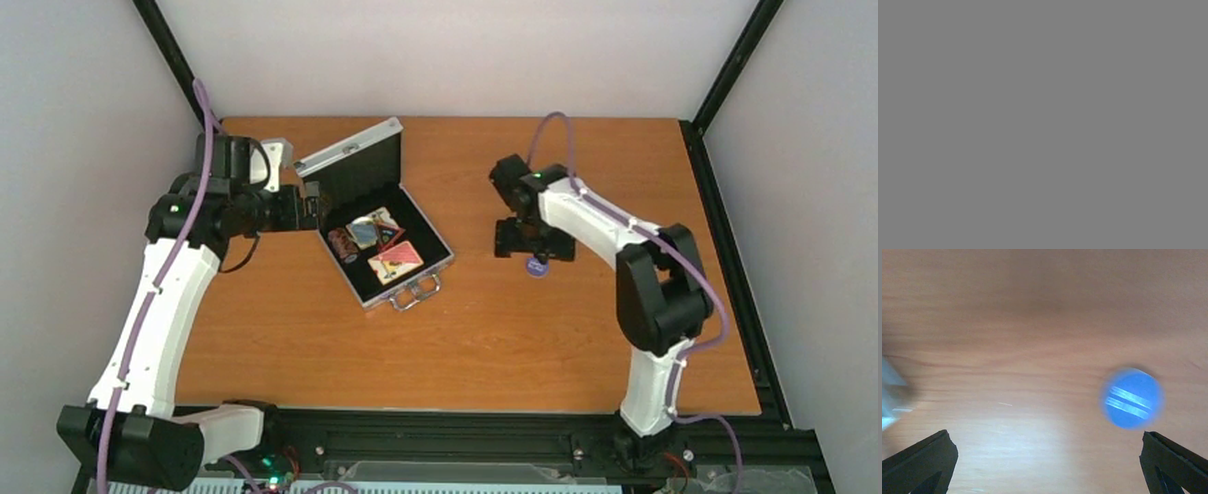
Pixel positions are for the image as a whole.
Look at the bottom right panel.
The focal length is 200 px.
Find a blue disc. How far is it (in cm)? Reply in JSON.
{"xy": [1132, 399], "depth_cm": 16.0}
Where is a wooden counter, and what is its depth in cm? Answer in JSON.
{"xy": [1010, 325], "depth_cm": 14.8}
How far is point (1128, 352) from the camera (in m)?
0.16
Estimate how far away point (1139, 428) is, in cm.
17.5
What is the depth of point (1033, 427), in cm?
16.7
